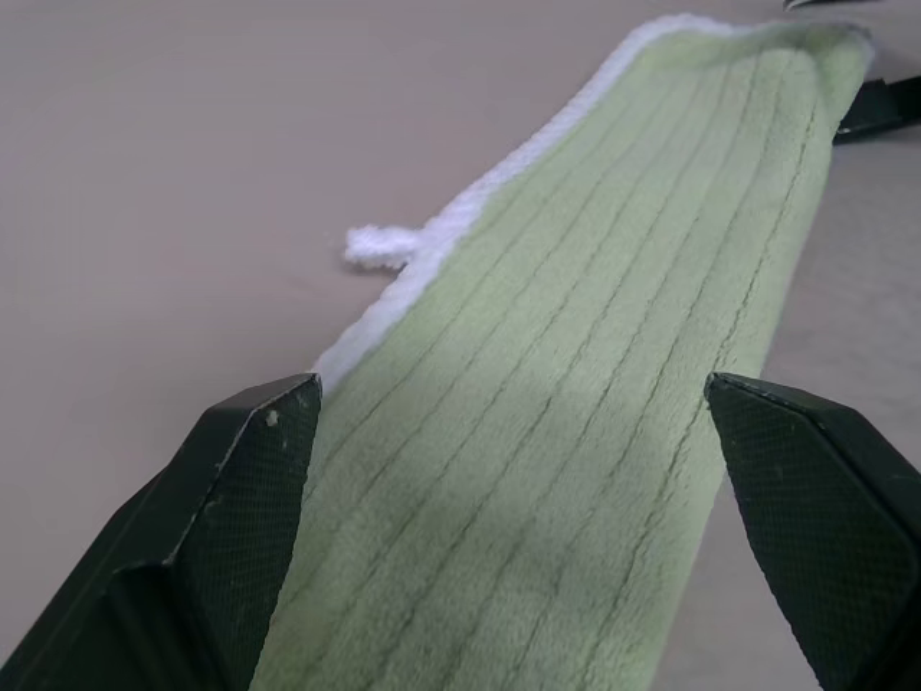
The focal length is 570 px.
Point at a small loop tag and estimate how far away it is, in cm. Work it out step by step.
Position in the image: (377, 246)
Endpoints: (346, 246), (416, 250)
Span in pixels = √((416 − 346)² + (250 − 246)²) = 70 px
True span ≈ 2.6 cm
Depth = focal length × true span ÷ span in pixels = 570 × 2.6 ÷ 70 = 21.2 cm
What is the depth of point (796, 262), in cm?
20.0
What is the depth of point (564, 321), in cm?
17.5
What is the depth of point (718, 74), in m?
0.273
